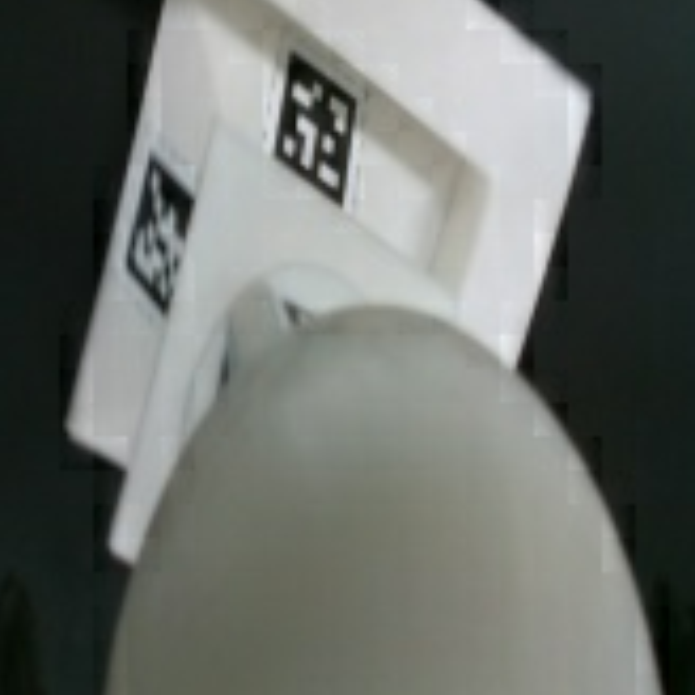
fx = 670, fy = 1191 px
Prompt: Say the depth of pixel (65, 205).
A: 0.185 meters
B: 0.088 meters
C: 0.388 meters
D: 0.042 meters
Response: A

Prompt: For pixel (438, 65) and pixel (324, 485), how much farther from the camera is the first?
A: 0.097 meters
B: 0.049 meters
C: 0.196 meters
Response: A

Prompt: Taking pixel (158, 667) as the closer one, how much farther is pixel (625, 324)?
A: 0.085 meters
B: 0.154 meters
C: 0.279 meters
D: 0.505 meters
Response: B

Prompt: Depth to pixel (52, 599), please.
A: 0.206 meters
B: 0.623 meters
C: 0.358 meters
Response: A

Prompt: How far from the camera would you say pixel (663, 303) is?
A: 0.026 meters
B: 0.110 meters
C: 0.225 meters
D: 0.053 meters
Response: C

